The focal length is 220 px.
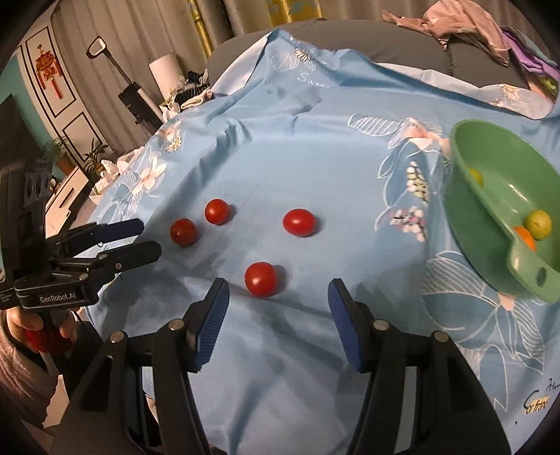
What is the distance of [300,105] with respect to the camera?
332mm

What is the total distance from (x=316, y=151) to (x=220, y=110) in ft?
1.034

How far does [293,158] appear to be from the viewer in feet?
0.930

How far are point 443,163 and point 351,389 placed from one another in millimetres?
251

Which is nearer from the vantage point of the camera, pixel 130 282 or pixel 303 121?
pixel 130 282

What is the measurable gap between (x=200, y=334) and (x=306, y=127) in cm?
30.9

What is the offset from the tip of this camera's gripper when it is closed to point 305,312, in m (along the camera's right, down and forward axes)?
(0.016, 0.022, 0.014)

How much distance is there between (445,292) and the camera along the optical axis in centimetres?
13.2

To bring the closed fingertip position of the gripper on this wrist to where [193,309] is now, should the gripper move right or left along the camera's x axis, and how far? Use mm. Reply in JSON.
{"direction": "left", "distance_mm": 39}

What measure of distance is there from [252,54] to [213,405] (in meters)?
0.735

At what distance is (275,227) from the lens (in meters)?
0.217

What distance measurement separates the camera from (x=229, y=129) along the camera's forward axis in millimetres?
323

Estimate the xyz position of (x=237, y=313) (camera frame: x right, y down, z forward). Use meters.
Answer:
(-0.035, 0.067, 0.160)

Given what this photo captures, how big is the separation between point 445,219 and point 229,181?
26.7 centimetres

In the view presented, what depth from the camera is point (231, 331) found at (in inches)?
6.07

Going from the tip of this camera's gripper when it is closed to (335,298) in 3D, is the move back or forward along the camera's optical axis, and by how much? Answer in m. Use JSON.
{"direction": "back", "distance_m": 0.028}

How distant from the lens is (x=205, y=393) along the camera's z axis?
0.404ft

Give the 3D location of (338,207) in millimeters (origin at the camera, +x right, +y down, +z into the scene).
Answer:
(59, -22, 216)

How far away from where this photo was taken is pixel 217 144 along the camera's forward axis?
304mm

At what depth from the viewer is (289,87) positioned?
463 mm

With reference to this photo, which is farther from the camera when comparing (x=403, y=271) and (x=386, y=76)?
(x=386, y=76)

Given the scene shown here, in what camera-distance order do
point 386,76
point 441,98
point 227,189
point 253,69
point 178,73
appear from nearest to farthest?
point 227,189 → point 441,98 → point 386,76 → point 253,69 → point 178,73

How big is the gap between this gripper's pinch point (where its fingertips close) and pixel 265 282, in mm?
35

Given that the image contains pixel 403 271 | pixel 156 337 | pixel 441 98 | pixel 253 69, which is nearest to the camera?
pixel 156 337

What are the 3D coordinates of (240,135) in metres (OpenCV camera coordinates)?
(-0.068, -0.157, 0.334)

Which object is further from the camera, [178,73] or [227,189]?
[178,73]

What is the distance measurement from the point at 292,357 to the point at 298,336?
0.017 m
